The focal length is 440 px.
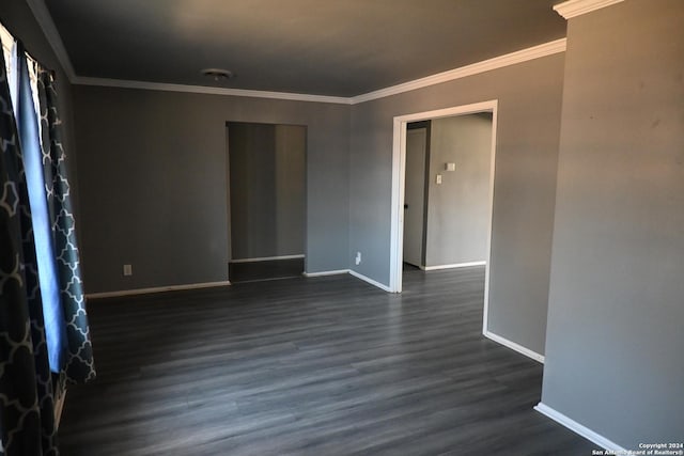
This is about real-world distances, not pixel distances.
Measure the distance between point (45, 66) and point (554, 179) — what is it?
3.57 m

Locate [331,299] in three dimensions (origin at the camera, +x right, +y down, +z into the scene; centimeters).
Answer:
(-12, 83, 510)

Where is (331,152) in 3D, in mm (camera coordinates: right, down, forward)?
(-141, -1052, 6090)

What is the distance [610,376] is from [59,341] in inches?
121

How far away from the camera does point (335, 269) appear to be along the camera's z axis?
6.34m

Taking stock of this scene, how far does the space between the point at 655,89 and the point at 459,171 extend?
4.78m

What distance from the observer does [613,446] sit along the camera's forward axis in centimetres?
237

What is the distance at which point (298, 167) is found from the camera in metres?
7.52

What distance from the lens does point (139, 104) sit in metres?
5.03

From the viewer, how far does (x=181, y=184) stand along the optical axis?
209 inches

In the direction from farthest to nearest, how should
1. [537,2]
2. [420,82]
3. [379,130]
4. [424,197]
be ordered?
1. [424,197]
2. [379,130]
3. [420,82]
4. [537,2]

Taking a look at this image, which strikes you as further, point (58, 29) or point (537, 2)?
point (58, 29)

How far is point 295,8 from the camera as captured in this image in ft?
8.59

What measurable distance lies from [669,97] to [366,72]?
2.77 m

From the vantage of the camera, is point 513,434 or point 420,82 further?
point 420,82

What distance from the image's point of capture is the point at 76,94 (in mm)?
4758

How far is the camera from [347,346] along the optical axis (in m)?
3.75

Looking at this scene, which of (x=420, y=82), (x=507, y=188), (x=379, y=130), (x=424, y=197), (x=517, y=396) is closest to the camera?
(x=517, y=396)

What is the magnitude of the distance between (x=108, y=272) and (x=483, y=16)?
4680 millimetres

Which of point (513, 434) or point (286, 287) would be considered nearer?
point (513, 434)

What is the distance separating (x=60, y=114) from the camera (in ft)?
10.8

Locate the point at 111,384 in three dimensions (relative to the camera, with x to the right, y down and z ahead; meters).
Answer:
(-1.59, 1.08, 3.03)

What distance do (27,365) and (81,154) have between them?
4000 millimetres
